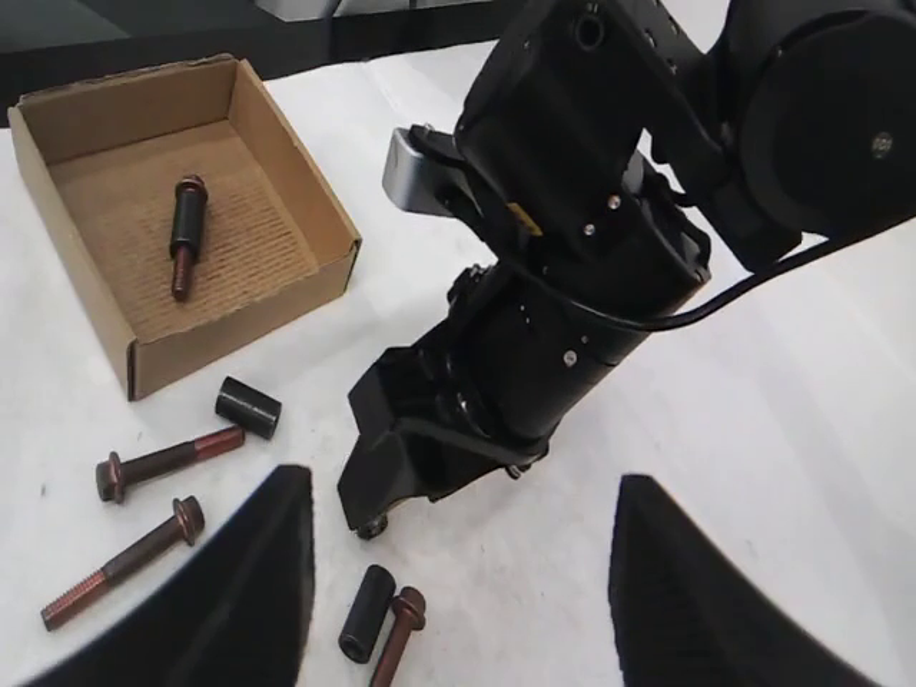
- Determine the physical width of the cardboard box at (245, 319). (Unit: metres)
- 0.146 metres wide.
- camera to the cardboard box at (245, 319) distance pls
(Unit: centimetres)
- Looks like 35.7 centimetres.
